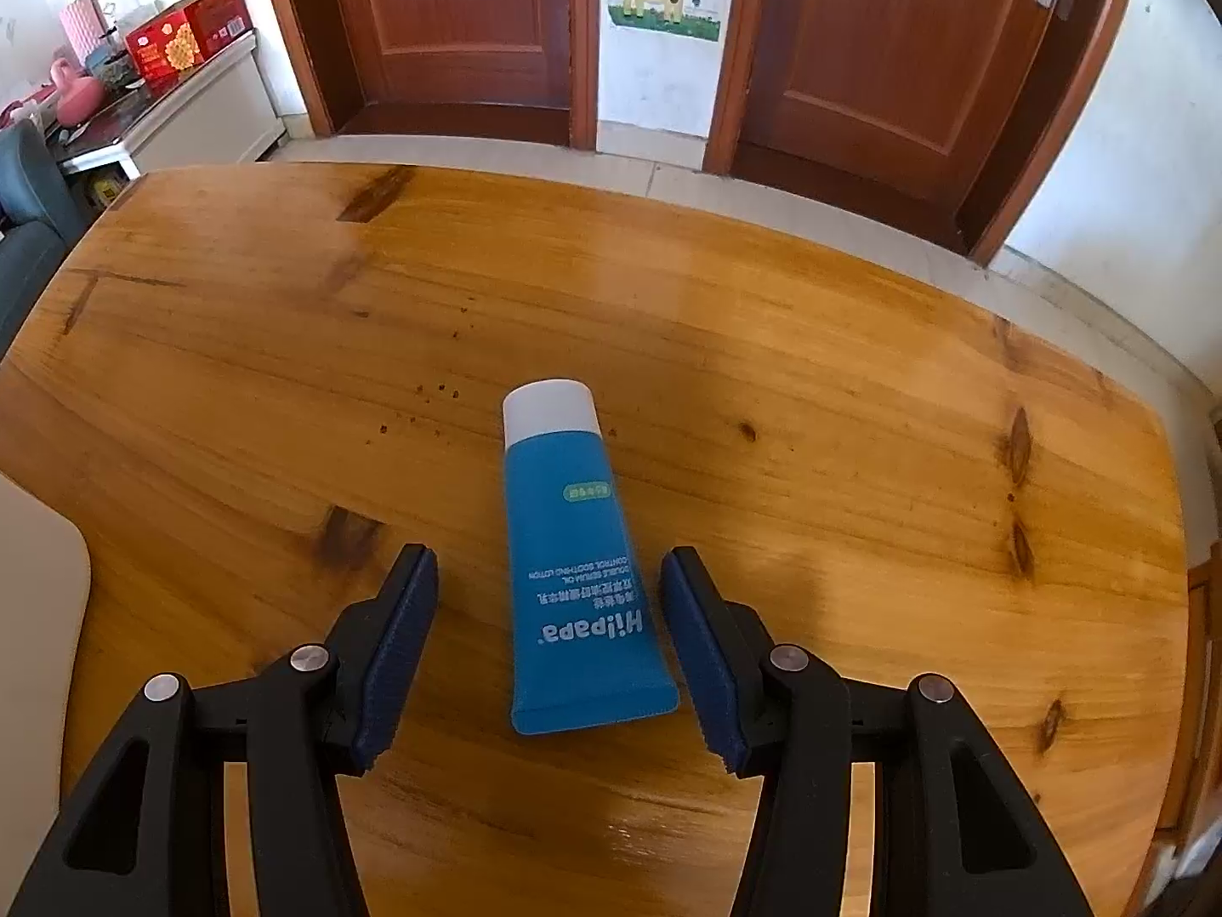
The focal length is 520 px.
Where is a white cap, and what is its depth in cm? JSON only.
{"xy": [558, 402], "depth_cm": 12.3}
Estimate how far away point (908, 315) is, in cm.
16.0
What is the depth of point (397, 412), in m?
0.15
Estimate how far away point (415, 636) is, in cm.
9.7
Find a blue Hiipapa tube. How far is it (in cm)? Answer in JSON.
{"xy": [586, 652], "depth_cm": 10.2}
